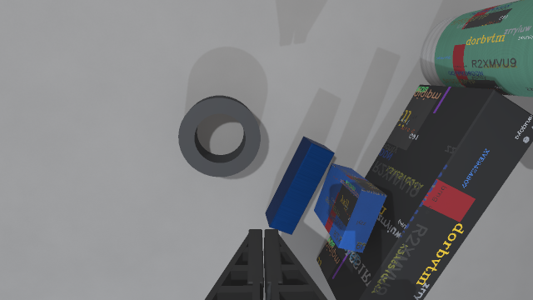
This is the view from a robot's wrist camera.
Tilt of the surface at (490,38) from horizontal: 90°
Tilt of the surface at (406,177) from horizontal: 90°
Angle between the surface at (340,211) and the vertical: 0°
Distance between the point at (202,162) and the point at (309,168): 7.0 cm
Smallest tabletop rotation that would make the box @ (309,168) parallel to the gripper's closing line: 66°
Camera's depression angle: 73°
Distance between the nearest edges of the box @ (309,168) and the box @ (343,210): 1.2 cm
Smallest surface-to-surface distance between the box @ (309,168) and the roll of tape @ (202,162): 3.0 cm
